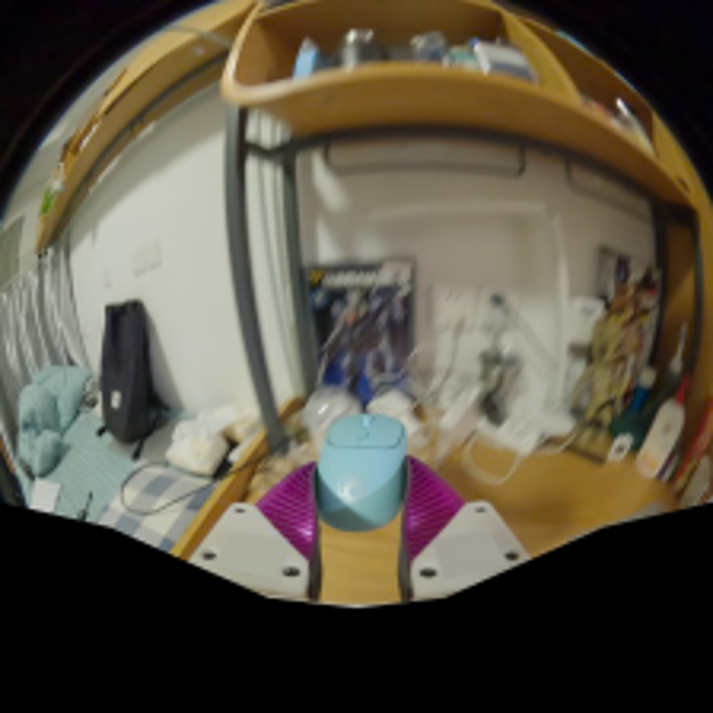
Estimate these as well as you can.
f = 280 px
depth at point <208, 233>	57.4 centimeters.
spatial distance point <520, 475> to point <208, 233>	83.4 centimeters.
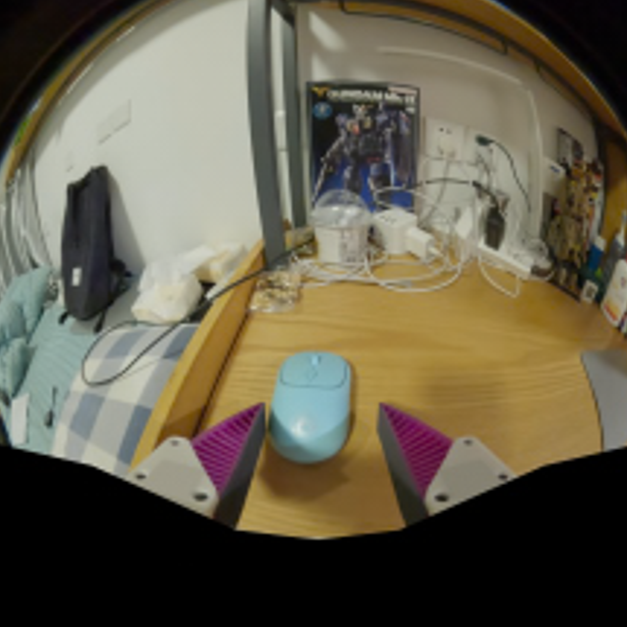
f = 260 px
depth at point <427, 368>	24.0 centimeters.
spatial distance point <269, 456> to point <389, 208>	42.8 centimeters.
